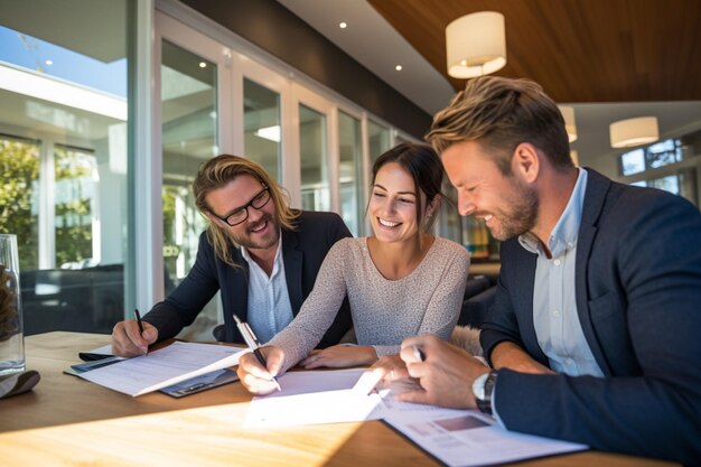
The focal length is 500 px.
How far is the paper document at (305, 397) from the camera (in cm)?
92.1
